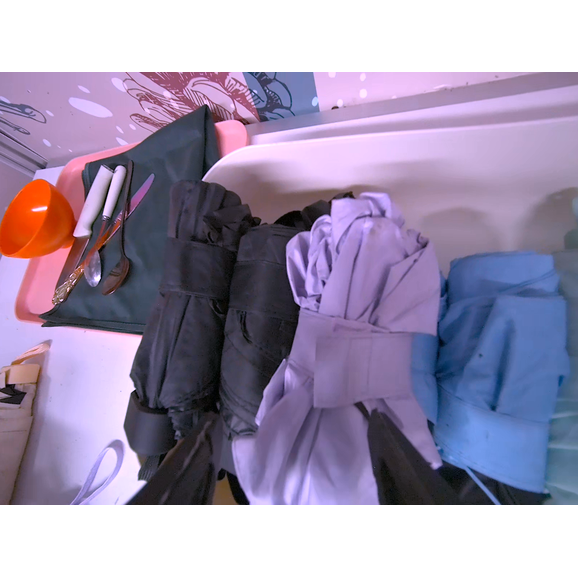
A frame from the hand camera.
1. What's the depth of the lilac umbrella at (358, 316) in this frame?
Approx. 4.6 inches
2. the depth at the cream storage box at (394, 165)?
Approx. 7.3 inches
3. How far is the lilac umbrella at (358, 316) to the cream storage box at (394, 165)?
Approx. 5.2 inches
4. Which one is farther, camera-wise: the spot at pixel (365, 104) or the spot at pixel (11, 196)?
The spot at pixel (11, 196)
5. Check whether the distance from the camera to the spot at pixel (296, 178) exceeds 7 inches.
Yep
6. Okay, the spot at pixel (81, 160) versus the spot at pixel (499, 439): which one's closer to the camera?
The spot at pixel (499, 439)
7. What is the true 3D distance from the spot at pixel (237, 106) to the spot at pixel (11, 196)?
Approx. 21.7 inches
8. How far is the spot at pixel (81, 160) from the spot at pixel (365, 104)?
Approx. 18.5 inches
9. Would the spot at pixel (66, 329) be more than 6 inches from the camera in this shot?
Yep
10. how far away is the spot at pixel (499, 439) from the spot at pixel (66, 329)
Approx. 19.0 inches
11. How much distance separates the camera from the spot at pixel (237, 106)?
Approx. 13.5 inches
